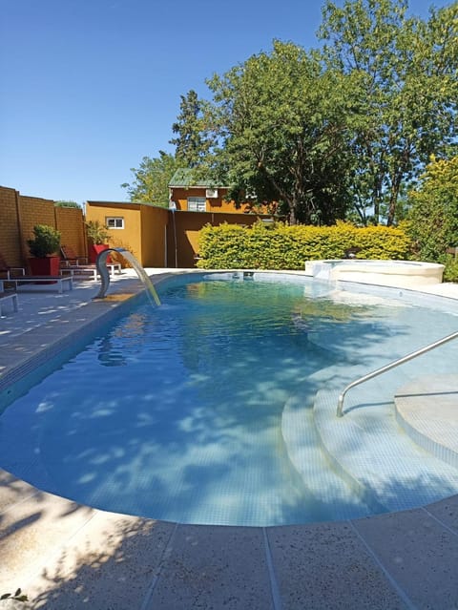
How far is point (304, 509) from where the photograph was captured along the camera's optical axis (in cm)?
281

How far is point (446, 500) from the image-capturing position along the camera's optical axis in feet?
7.56

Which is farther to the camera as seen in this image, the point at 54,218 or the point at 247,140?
the point at 247,140

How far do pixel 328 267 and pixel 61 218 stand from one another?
10.9 m

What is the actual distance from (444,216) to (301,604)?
15.6 meters

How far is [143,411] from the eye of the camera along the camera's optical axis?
14.3ft

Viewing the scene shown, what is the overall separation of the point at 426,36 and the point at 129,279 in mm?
20496

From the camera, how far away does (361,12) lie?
22359 mm

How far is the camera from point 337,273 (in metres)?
15.0

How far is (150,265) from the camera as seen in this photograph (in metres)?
20.1

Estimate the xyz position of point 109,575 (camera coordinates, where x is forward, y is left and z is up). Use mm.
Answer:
(1741, 514, -1158)

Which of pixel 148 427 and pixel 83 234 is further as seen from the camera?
pixel 83 234

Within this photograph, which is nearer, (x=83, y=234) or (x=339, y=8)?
(x=83, y=234)

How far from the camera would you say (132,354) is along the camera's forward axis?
20.9 ft

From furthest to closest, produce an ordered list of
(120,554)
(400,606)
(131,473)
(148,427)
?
1. (148,427)
2. (131,473)
3. (120,554)
4. (400,606)

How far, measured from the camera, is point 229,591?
166cm

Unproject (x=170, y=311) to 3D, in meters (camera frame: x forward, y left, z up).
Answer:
(9.98, 1.44, -0.16)

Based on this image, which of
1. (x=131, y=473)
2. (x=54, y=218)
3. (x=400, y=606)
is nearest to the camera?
(x=400, y=606)

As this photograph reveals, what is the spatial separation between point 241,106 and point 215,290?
1101 cm

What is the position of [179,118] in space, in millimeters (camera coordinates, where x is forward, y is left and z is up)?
(50594, 6124, 23187)

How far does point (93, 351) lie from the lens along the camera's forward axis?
6543 millimetres

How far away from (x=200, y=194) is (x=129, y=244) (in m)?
14.0

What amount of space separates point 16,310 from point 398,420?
7.70m
